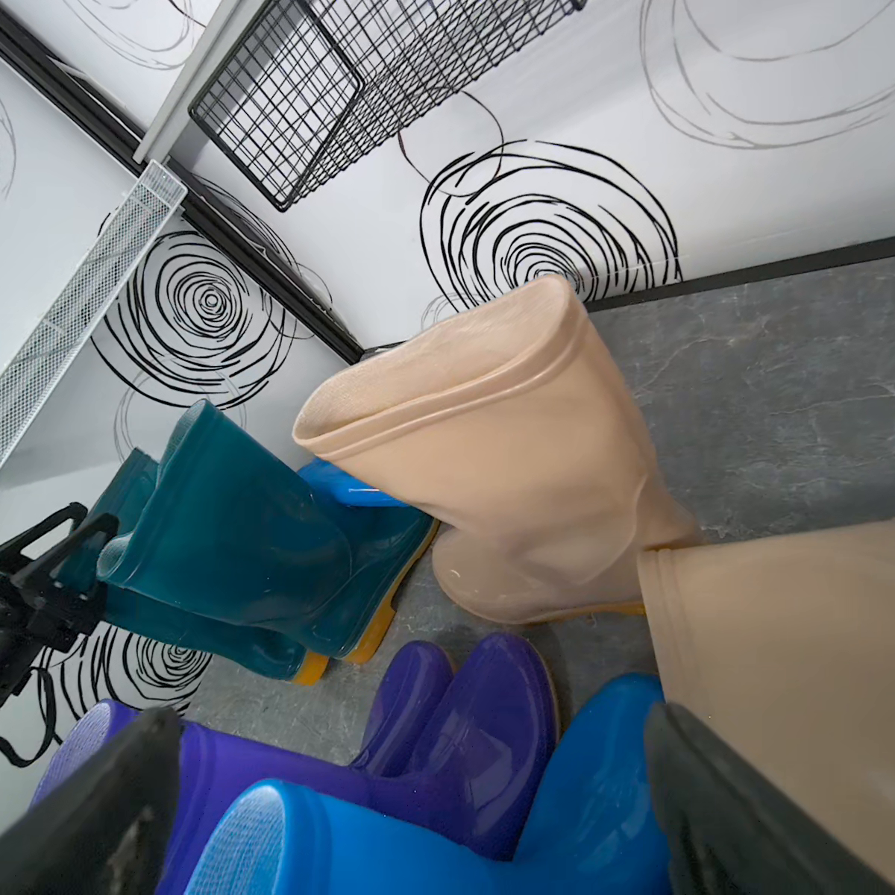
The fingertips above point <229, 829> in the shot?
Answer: Yes.
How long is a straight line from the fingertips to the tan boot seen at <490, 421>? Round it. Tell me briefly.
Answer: The tan boot seen at <490, 421> lies roughly 15 cm from the fingertips.
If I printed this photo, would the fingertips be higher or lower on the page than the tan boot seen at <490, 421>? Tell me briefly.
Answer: In the photo, the fingertips appear lower than the tan boot seen at <490, 421>.
